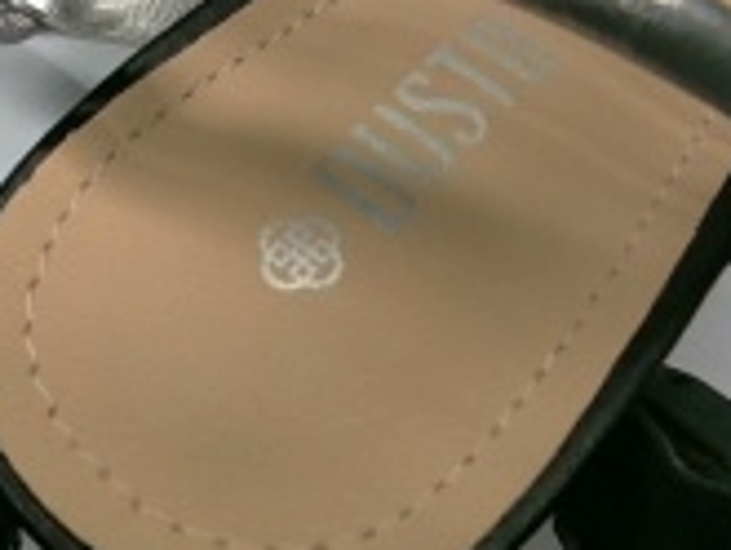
[request] The spot at (254, 538) further away than the spot at (635, 188)?
a: No b: Yes
[reply] a
[request] What's the depth of the spot at (520, 99) in this frame?
a: 16.4 cm b: 9.2 cm c: 29.4 cm
[reply] b
[request] How far is the spot at (378, 405) from me, looking through this camera?
a: 7.4 cm b: 12.2 cm
[reply] a
[request] distance from camera to the spot at (321, 201)?
a: 8.2 cm b: 21.6 cm c: 13.3 cm
[reply] a
[request] Looking at this photo, what's the depth of the spot at (139, 498)?
a: 6.7 cm b: 3.4 cm c: 25.4 cm d: 13.0 cm
[reply] a
